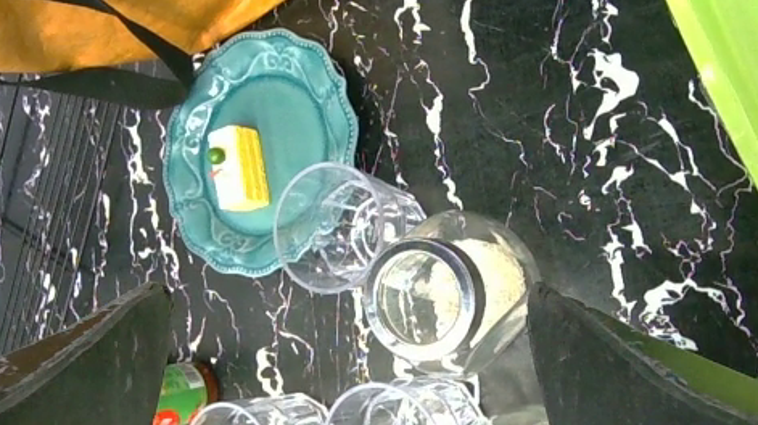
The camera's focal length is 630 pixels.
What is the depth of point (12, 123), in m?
0.746
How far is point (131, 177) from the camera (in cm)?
63.2
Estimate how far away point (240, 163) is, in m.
0.504
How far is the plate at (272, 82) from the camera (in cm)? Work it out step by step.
True size ~ 20.8 cm
Edge pixels: (185, 244), (322, 47)
Size in the image = sqrt((322 - 185)**2 + (244 - 47)**2) = 240 px
Distance from the camera = focal length * true size / size in the image = 630 * 20.8 / 240 = 54.6 cm
